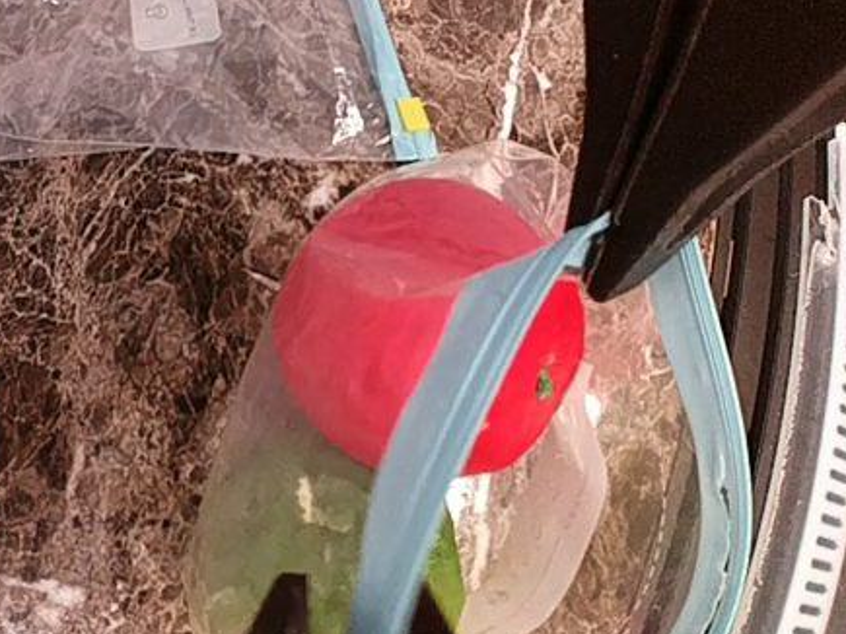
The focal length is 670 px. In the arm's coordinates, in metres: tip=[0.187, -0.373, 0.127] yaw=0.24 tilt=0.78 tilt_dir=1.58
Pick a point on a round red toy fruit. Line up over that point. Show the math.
Round red toy fruit: at (382, 269)
Where the gripper would land: (349, 597)
Gap right in the image ~ 0.014 m
Gap up in the image ~ 0.061 m
Image right, in the arm's axes = (cos(yaw), sin(yaw)) = (cos(0.24), sin(0.24)) = (0.971, 0.238)
Image up, in the arm's axes = (-sin(yaw), cos(yaw)) = (-0.238, 0.971)
Move = gap right * image right + gap up * image up = 0.014 * (0.971, 0.238) + 0.061 * (-0.238, 0.971) = (-0.001, 0.063) m
Goal = tip + move = (0.187, -0.373) + (-0.001, 0.063) = (0.186, -0.310) m
Distance to move = sqrt((-0.001)**2 + 0.063**2) = 0.063 m
Lined up before the move (within 0.02 m)? 0.063 >= 0.02, so no
